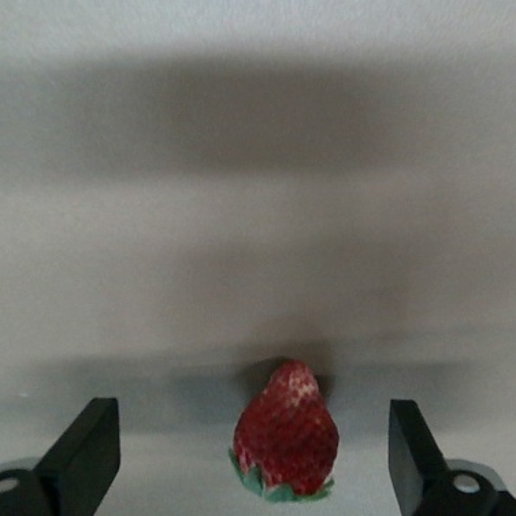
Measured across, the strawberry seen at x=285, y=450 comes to 2.8cm.
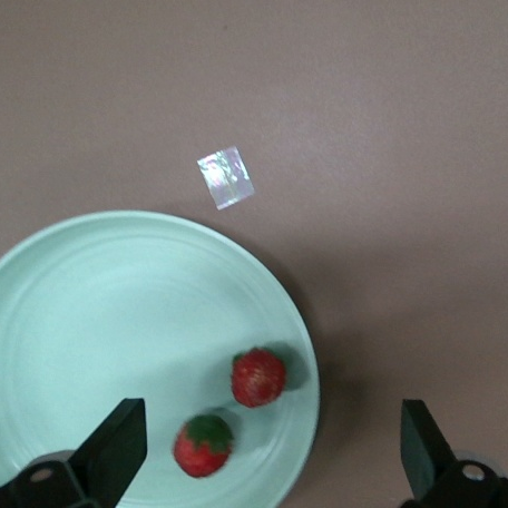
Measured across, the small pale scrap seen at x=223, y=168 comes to 2.4cm.
